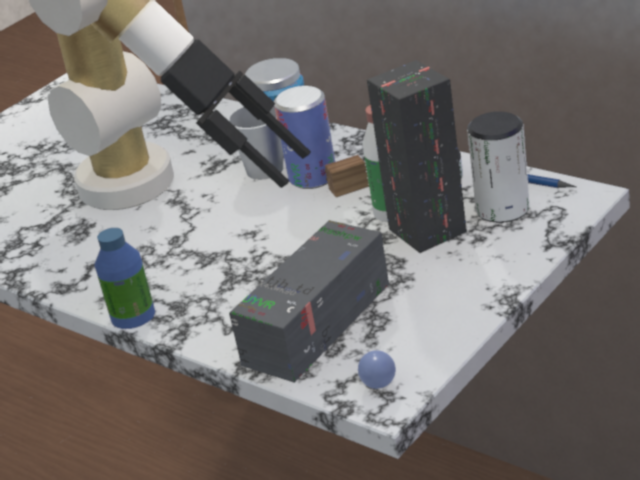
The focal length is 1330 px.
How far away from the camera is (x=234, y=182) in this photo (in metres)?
1.80

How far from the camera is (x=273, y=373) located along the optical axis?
1426 mm

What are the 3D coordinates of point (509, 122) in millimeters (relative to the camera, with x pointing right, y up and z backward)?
(223, 139, -1567)

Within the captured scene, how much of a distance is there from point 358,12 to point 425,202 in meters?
0.66

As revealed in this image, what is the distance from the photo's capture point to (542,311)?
222.6cm

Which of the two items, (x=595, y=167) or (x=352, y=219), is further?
(x=595, y=167)

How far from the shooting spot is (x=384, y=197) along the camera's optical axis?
1611mm

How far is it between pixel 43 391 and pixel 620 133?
149.7 centimetres

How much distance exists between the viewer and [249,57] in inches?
92.30

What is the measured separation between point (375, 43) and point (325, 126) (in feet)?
1.53

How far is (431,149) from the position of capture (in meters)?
1.52

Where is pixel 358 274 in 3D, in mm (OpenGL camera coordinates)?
(43, -38, -1477)

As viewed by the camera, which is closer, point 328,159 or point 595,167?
point 328,159

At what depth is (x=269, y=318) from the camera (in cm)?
139.2

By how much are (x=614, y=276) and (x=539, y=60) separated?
374mm

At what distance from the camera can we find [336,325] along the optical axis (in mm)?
1460

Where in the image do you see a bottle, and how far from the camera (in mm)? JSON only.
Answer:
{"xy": [123, 281], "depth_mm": 1510}

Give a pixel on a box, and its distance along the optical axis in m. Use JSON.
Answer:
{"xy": [309, 300], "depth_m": 1.409}

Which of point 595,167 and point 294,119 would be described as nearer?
point 294,119
